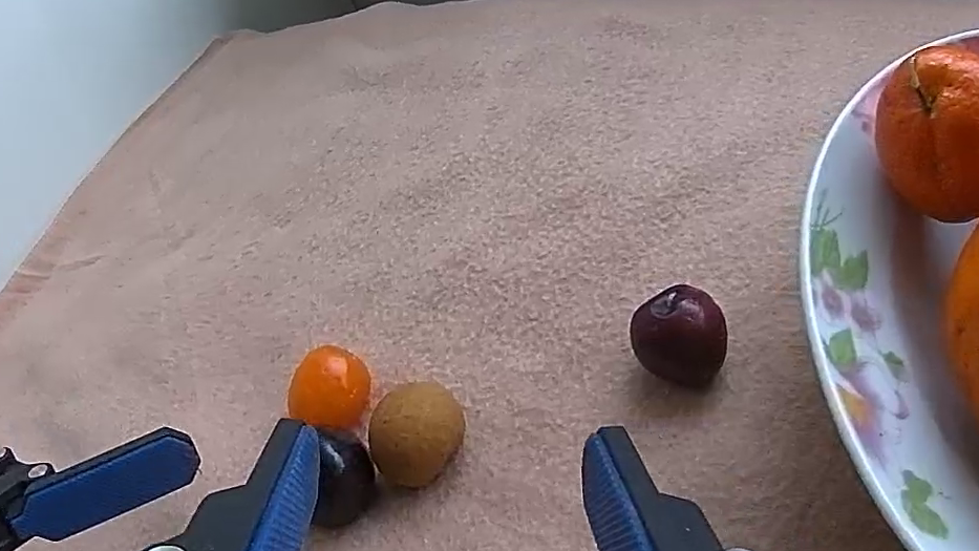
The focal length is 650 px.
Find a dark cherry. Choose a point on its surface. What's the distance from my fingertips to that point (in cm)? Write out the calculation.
Where the fingertips would meet: pixel (449, 452), depth ~ 12.9 cm
Dark cherry: pixel (681, 338), depth ~ 14.7 cm
Ahead = object depth - fingertip depth = 14.7 - 12.9 = 1.8 cm
Right of the fingertips ~ 5.6 cm
Down from the fingertips ~ -2.1 cm
Distance = sqrt(ahead**2 + right**2 + down**2) = sqrt(1.8**2 + 5.6**2 + (-2.1)**2) = 6.2 cm
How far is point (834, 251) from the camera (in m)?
0.126
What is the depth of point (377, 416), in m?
0.165
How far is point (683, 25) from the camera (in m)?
0.243
